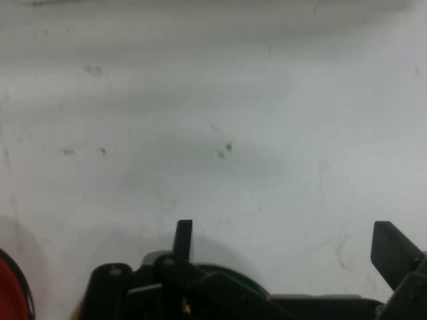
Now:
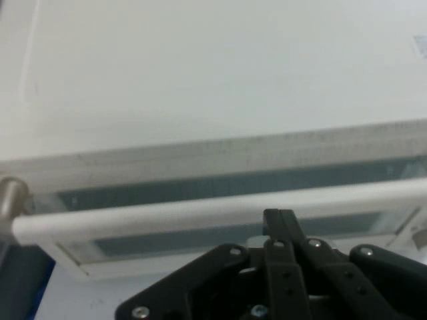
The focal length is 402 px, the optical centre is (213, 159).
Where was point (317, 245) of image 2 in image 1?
on the gripper
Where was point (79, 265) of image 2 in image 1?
out of view
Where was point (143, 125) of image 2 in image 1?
out of view
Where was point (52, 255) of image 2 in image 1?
out of view
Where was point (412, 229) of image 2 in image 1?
out of view
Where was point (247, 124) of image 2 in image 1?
out of view
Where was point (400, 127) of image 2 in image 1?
out of view
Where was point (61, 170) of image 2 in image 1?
out of view
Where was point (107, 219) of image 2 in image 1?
out of view
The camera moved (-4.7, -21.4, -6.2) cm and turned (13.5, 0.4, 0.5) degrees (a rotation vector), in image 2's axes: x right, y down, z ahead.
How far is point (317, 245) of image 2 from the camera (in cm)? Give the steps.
Match in image 1: it moves with the camera, so can't triangulate
Depth by eye ~ 13.8 cm
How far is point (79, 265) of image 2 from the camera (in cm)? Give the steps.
Match in image 1: out of view, so can't triangulate
Depth by eye ~ 48.2 cm
